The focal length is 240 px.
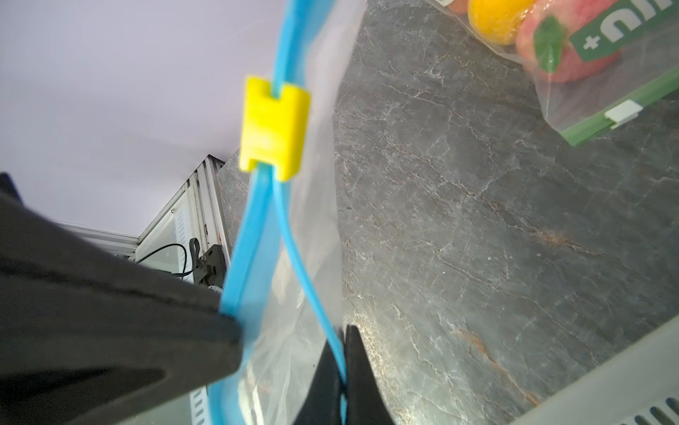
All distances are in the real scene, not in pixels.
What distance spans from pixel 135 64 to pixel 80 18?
0.218 feet

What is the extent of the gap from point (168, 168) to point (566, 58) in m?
0.633

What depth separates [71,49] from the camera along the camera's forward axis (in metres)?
0.338

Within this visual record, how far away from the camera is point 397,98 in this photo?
1.009ft

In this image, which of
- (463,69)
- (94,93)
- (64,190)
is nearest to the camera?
(463,69)

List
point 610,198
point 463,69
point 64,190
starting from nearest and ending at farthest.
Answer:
point 610,198 < point 463,69 < point 64,190

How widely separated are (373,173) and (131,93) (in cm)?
42.9

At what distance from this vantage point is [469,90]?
26.0 centimetres

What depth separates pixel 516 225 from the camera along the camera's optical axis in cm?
20.4

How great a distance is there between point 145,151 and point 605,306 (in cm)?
66.9

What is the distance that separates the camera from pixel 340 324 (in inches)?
9.83

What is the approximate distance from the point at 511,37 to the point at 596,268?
7.43 inches

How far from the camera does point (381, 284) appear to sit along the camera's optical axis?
0.250m

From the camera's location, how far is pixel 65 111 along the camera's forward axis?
1.261 ft

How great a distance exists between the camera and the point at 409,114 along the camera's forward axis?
11.47 inches

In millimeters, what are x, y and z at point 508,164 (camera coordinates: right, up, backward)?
(155, 36, -220)

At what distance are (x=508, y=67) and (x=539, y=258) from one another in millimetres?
181

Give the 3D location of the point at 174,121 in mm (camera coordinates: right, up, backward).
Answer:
(-318, 151, -452)

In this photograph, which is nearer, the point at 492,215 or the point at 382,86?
the point at 492,215

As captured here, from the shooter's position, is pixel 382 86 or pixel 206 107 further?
pixel 206 107

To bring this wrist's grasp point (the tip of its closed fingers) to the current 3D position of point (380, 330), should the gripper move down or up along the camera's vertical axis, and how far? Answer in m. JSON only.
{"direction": "down", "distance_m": 0.064}

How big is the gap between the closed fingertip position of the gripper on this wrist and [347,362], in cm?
2.3

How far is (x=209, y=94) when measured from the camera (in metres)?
0.443

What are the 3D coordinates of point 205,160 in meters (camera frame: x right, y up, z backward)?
(-0.303, 0.095, -0.531)

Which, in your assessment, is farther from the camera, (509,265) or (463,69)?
(463,69)

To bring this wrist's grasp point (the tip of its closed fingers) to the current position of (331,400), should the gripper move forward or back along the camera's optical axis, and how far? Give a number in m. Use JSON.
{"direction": "back", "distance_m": 0.034}

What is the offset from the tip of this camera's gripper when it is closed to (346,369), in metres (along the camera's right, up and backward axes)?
(0.001, 0.006, 0.025)
